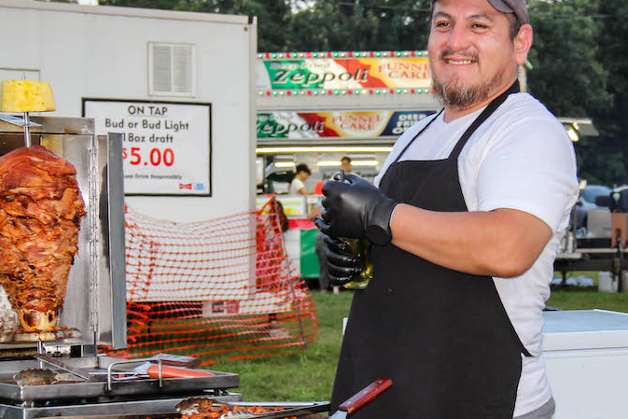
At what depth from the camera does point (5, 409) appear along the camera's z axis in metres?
2.46

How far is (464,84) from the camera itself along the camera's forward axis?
2.69 m

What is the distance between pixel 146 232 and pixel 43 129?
7226 mm

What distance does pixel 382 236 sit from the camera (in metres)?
2.34

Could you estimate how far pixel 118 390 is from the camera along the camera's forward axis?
2712mm

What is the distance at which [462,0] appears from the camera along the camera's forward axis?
2.70 meters

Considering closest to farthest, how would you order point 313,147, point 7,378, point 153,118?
point 7,378, point 153,118, point 313,147

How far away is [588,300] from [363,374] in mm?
13565

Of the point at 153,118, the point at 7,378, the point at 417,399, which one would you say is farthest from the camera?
the point at 153,118

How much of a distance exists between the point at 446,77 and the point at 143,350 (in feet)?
26.3

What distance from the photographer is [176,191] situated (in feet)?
33.3

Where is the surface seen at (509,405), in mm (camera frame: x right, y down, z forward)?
(516, 519, 2453)

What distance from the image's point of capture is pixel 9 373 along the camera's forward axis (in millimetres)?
3143

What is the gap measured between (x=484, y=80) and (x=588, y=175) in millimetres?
44656

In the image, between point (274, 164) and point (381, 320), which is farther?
point (274, 164)

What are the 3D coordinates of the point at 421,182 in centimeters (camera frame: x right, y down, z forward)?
(31, -8, 265)

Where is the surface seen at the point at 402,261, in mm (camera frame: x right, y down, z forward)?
(251, 148, 2617)

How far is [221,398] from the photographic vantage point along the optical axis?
2.84 meters

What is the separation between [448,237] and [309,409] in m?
0.69

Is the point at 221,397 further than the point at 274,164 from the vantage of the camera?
No

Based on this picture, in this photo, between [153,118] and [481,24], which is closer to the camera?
[481,24]

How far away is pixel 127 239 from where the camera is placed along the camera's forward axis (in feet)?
33.3

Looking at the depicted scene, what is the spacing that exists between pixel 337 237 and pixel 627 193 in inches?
729
